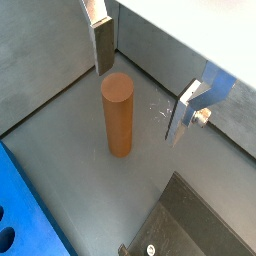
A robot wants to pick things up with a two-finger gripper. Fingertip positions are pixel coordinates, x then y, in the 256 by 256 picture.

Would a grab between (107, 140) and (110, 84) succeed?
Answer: Yes

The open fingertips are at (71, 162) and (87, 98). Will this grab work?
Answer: No

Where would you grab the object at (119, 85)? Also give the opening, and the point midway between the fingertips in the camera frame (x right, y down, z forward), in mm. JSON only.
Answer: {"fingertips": [[96, 110], [141, 107]], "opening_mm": 62, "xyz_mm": [-9, -21, 215]}

